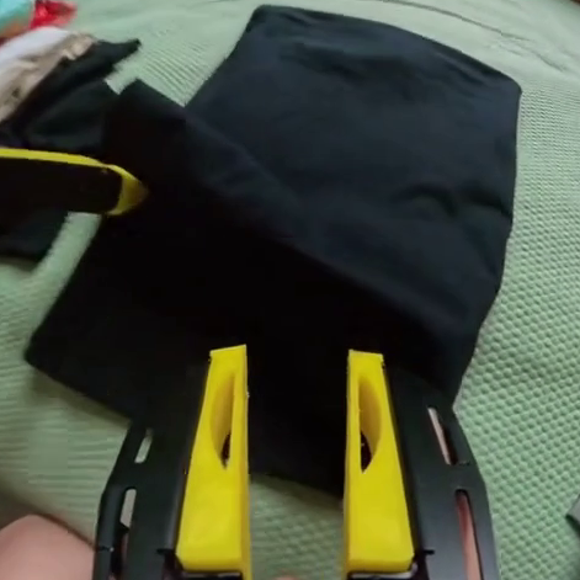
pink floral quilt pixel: can't see any pink floral quilt
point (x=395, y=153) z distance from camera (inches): 9.7
